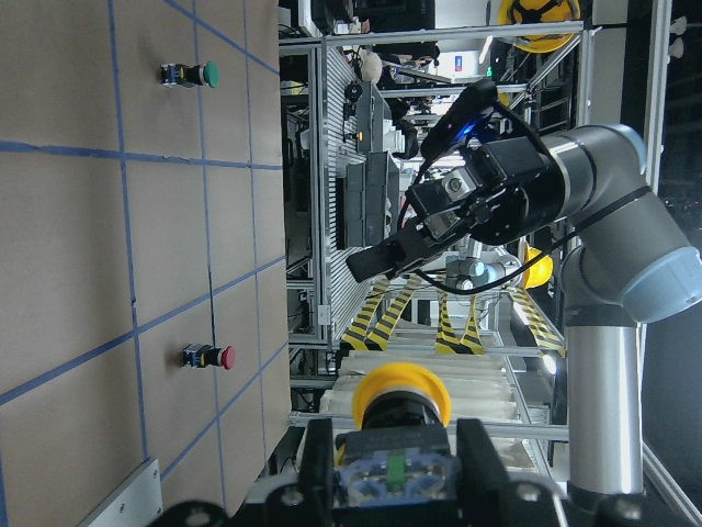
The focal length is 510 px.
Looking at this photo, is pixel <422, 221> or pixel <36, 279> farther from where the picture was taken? pixel <36, 279>
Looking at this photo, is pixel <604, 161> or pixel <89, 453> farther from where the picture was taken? pixel <89, 453>
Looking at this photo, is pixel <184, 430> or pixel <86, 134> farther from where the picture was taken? pixel <184, 430>
